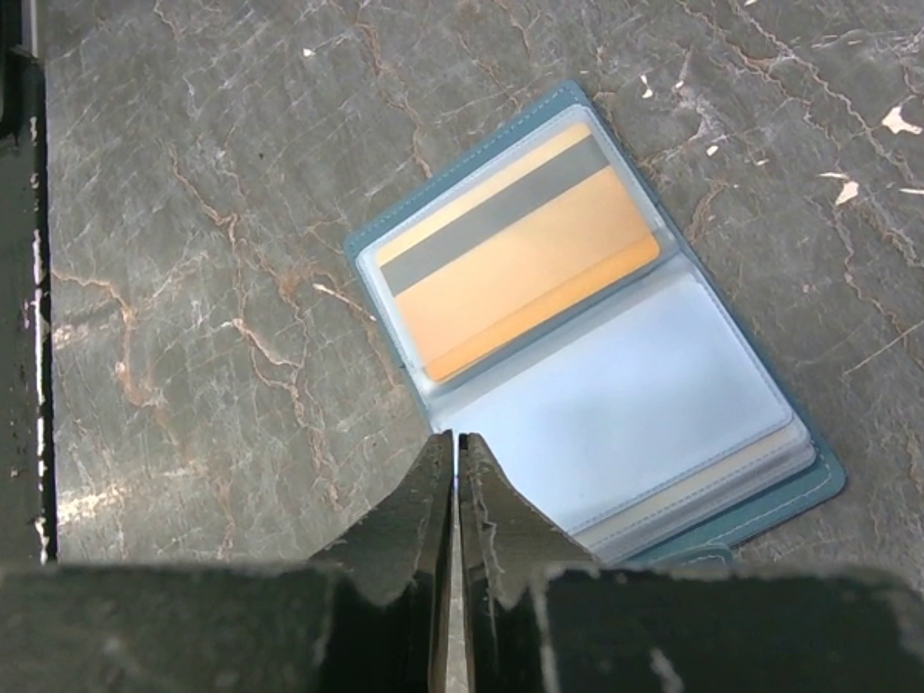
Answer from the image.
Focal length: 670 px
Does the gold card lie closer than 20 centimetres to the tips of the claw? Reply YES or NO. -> YES.
